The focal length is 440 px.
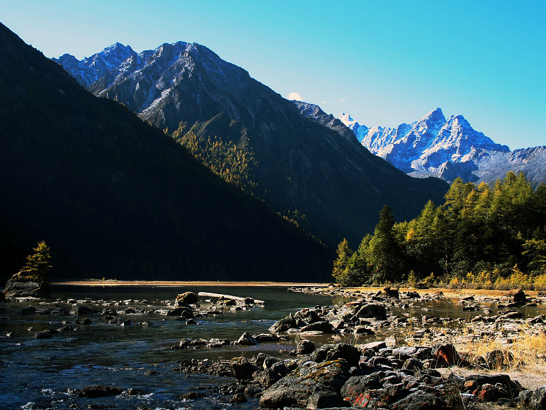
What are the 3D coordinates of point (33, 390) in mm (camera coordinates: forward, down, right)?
(12478, 5401, -6993)

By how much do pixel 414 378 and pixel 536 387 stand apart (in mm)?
3073

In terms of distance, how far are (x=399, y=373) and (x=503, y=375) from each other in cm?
255

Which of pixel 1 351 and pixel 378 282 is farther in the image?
pixel 378 282

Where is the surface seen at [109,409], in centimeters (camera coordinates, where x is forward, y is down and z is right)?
(1092, 517, -413)

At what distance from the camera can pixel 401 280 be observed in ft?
245

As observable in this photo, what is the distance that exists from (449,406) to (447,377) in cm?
268

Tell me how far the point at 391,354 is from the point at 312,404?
239 inches

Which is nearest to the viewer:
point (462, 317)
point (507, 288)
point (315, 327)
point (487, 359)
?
point (487, 359)

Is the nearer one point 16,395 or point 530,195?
point 16,395

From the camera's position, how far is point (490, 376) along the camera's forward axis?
11.3m

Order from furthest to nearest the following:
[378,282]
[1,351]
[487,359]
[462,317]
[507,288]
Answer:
[378,282] → [507,288] → [462,317] → [1,351] → [487,359]

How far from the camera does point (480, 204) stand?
2982 inches

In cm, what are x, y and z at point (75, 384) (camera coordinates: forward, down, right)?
(1313, 549, -603)

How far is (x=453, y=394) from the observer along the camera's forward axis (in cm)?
1059

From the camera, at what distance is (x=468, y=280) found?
197 ft

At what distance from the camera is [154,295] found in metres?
63.7

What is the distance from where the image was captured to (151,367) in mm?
15961

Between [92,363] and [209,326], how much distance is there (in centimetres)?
1290

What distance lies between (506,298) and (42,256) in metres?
62.0

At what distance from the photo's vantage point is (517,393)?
35.7ft

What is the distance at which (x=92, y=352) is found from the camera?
736 inches

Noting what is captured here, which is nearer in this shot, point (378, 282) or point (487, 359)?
point (487, 359)
